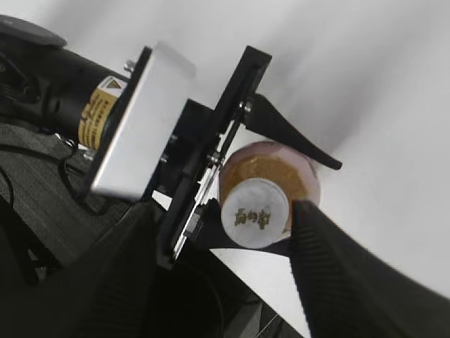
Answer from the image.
1. Determine whether the gripper fingers lie to the left or right of the bottle in image coordinates.
left
2. Tell me if the fingertips are on the left or right side of the white cap at pixel (255,208) as seen in the image.
left
